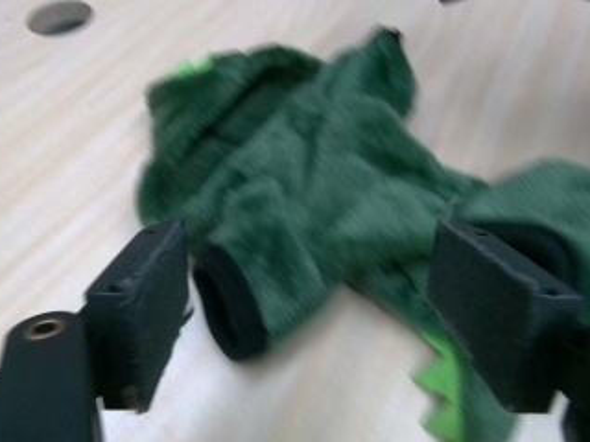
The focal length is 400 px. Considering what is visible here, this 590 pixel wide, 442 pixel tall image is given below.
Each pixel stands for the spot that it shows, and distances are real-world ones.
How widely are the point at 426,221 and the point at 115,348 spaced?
0.452ft

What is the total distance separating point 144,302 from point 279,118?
0.16 meters

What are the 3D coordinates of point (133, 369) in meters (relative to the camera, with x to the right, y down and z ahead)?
(-0.028, 0.026, 0.068)

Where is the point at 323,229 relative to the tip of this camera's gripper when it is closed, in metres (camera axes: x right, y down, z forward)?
(0.008, -0.004, 0.055)

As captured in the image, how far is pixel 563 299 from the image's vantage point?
2.71 inches

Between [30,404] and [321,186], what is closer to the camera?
[30,404]

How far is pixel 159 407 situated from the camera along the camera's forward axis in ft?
0.53

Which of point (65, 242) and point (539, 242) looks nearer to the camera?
point (539, 242)

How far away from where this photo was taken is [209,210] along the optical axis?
18.5 cm

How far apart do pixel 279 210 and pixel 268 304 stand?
0.132ft

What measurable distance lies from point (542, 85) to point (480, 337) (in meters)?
0.27

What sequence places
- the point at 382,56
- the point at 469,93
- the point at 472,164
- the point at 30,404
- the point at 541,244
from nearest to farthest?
the point at 30,404
the point at 541,244
the point at 382,56
the point at 472,164
the point at 469,93

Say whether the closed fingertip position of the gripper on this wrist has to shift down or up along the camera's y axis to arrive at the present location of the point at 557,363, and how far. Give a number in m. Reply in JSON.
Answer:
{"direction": "down", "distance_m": 0.018}

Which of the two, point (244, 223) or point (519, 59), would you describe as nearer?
point (244, 223)

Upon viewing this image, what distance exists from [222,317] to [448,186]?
11.8 centimetres

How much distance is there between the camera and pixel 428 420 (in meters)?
0.17

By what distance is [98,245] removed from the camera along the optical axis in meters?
0.20

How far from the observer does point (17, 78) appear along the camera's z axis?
0.872 ft

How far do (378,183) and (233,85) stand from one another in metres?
0.09

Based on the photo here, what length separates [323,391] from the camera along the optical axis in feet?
0.56

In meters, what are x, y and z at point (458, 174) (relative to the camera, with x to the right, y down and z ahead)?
(0.077, -0.022, 0.194)

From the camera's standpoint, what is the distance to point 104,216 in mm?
210

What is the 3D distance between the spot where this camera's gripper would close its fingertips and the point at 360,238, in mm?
58

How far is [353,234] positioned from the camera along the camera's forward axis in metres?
0.17

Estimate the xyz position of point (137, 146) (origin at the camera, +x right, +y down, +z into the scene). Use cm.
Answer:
(-9.5, -4.5, 23.7)

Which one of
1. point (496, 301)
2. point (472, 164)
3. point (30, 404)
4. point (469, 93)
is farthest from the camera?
point (469, 93)

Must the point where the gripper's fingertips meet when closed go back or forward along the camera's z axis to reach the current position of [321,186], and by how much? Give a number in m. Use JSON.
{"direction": "forward", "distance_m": 0.062}
